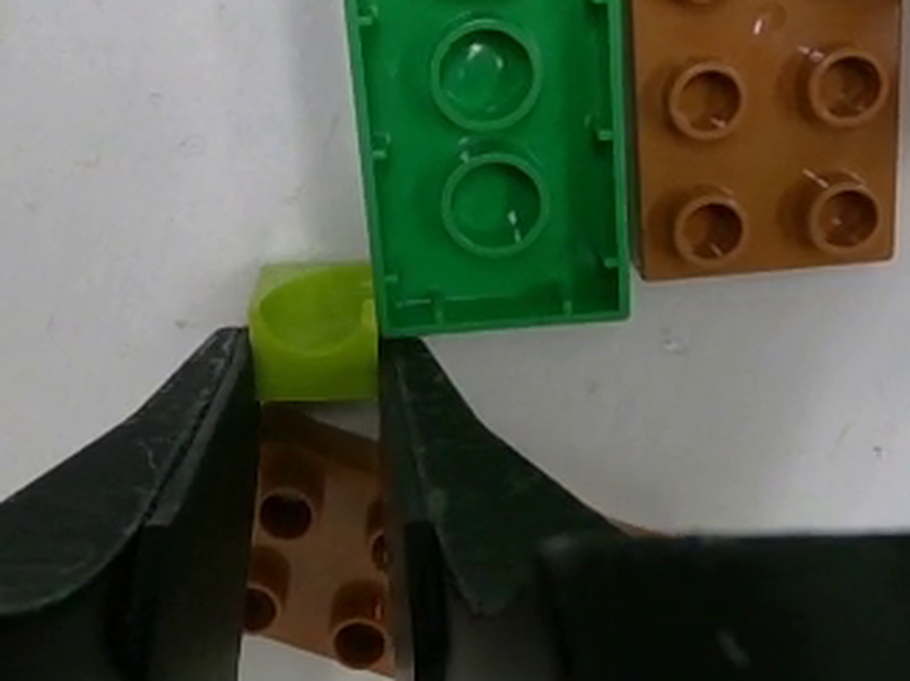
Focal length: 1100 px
Prompt: gripper aperture needed for the tiny yellow-green brick?
Response: 1.6 centimetres.

Prompt: How far does the camera sit from the tiny yellow-green brick?
Response: 14.0 centimetres.

